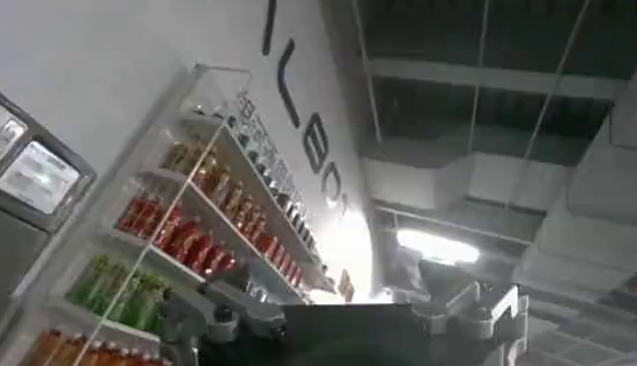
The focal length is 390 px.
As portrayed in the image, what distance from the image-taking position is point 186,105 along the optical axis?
206.5 cm

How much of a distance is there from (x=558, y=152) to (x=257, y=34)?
3.594 m

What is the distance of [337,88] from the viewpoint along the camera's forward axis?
4.305 meters

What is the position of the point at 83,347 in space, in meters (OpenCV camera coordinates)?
(-0.907, 0.634, 1.483)

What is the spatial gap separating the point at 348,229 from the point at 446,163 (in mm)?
1816

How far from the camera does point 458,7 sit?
4.025m

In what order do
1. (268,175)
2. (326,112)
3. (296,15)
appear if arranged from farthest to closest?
(326,112) → (296,15) → (268,175)

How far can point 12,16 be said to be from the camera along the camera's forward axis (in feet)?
4.255

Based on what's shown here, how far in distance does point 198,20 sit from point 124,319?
1568 mm

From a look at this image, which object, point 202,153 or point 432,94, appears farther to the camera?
point 432,94

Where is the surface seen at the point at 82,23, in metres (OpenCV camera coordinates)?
(-0.943, -0.633, 1.520)

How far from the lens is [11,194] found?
59.9 cm

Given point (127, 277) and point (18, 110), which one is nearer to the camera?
point (18, 110)

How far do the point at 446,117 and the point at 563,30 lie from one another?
2.036 metres

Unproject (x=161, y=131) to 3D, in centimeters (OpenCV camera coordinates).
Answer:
(-78.4, -25.8, 191.8)

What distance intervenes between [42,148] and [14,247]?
16.9 centimetres

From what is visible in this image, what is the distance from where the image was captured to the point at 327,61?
153.63 inches

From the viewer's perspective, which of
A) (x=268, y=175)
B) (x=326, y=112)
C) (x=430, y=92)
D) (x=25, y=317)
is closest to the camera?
(x=25, y=317)

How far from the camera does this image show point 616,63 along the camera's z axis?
9.999ft

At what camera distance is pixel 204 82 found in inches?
84.04

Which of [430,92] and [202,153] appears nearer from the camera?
[202,153]

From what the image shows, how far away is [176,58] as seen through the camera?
2034mm

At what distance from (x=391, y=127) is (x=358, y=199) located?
1257 mm
